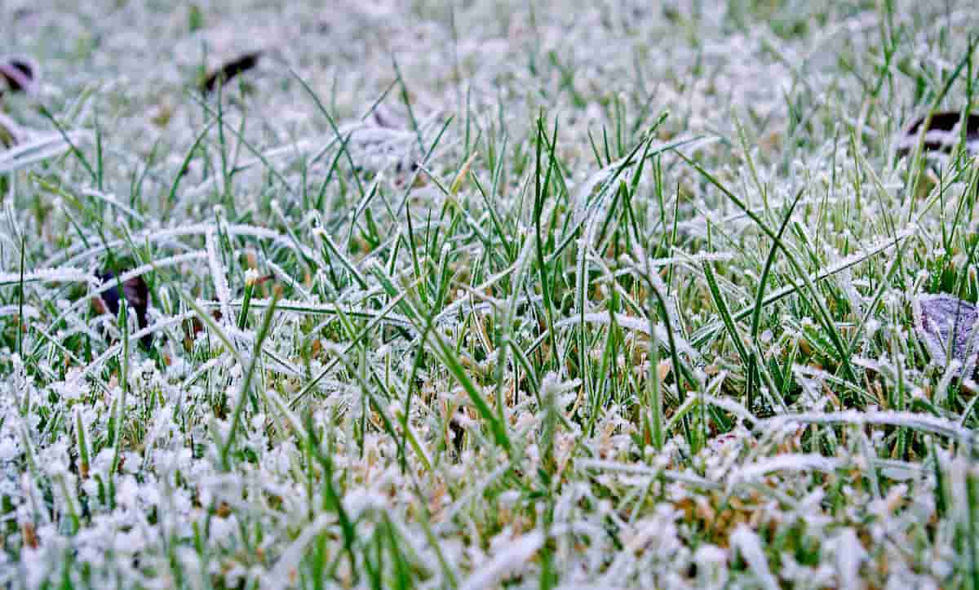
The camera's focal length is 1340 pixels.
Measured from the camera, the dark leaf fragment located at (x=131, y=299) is 44.6 cm away.
